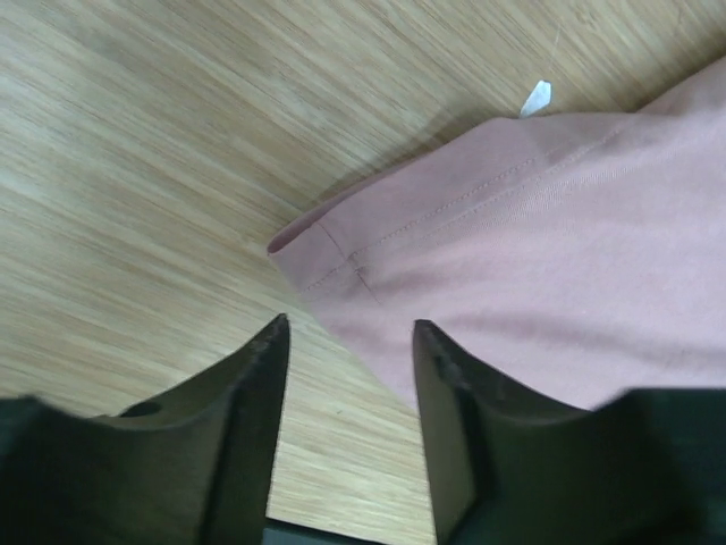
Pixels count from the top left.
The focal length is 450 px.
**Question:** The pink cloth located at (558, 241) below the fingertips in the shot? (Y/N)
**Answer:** N

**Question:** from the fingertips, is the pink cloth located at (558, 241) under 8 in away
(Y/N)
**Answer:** Y

